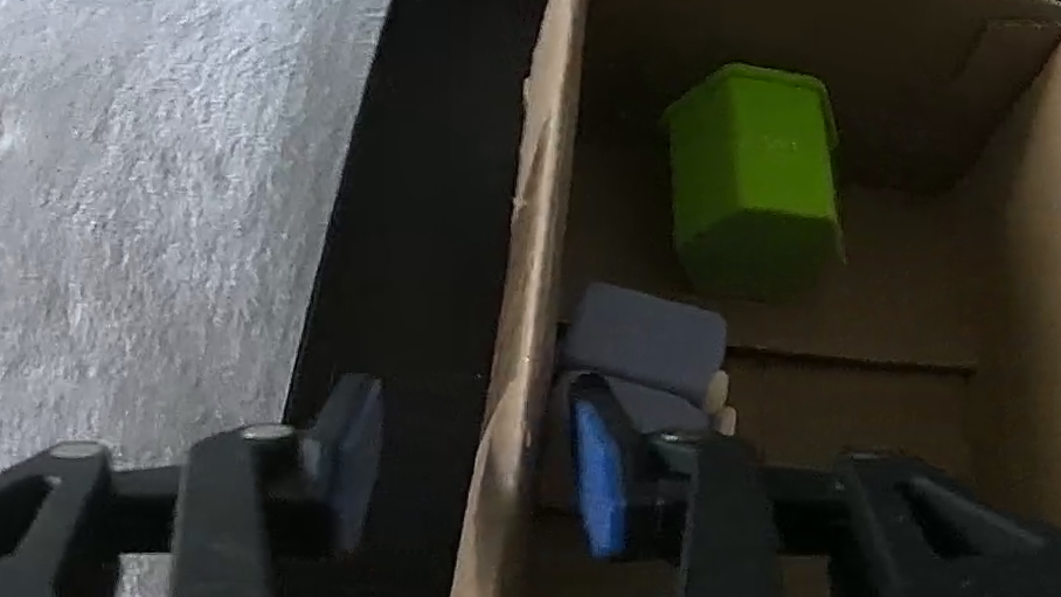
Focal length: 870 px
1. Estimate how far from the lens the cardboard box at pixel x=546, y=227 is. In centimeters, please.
15.1 centimeters
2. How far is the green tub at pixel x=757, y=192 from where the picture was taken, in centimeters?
20.9 centimeters
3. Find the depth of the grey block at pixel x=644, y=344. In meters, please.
0.190 meters
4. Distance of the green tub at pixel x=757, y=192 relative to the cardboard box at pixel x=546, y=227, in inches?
3.2 inches
